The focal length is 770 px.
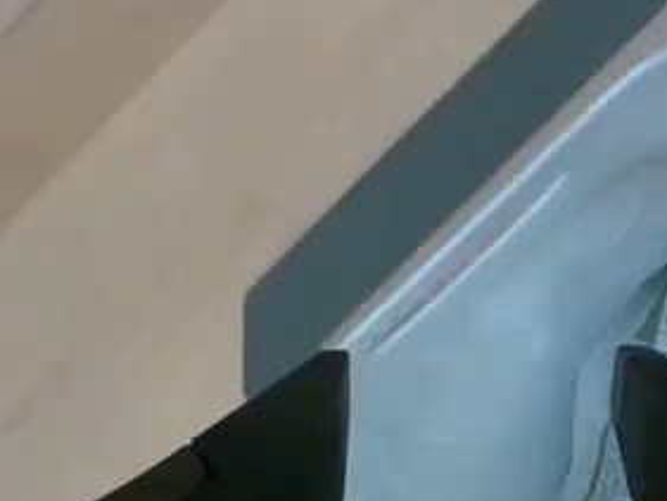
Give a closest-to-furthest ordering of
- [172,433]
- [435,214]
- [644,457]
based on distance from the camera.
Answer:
1. [644,457]
2. [435,214]
3. [172,433]

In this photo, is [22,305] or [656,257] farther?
[22,305]

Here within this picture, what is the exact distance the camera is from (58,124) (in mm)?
254

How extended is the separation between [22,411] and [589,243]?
0.185 m

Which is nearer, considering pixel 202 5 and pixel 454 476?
pixel 454 476

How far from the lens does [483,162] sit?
0.215 metres

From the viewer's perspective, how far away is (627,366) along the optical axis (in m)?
0.095

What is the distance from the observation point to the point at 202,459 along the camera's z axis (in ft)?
0.237

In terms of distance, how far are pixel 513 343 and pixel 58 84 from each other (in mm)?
167

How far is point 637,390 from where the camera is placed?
89 mm

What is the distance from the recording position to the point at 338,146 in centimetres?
22.7

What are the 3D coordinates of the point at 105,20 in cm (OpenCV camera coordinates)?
(-7.3, -7.4, 25.1)

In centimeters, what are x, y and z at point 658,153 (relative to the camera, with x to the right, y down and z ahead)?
(7.5, -2.3, 17.3)

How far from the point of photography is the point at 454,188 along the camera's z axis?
217mm

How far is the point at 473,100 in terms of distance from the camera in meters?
0.216

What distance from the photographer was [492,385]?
20.0 centimetres

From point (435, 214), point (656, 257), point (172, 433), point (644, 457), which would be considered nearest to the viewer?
point (644, 457)

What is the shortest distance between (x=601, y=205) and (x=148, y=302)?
139 millimetres

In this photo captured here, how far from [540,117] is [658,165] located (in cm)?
4.1

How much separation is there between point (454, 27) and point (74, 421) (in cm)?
16.9

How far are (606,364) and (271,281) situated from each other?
99 millimetres

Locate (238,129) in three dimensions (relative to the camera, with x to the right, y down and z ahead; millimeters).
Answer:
(-28, -37, 236)

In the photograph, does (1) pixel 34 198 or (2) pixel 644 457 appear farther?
(1) pixel 34 198
